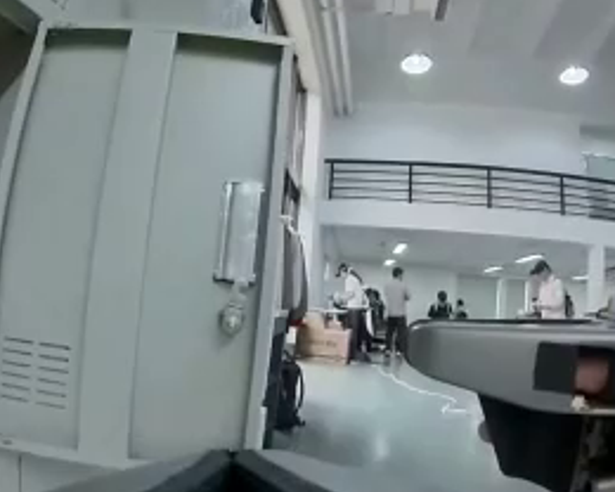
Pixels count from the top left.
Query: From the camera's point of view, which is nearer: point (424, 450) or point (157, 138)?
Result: point (157, 138)
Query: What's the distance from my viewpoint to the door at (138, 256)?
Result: roughly 270 mm
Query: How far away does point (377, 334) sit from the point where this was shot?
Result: roughly 5746 mm
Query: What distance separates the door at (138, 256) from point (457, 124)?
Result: roughly 7248 mm
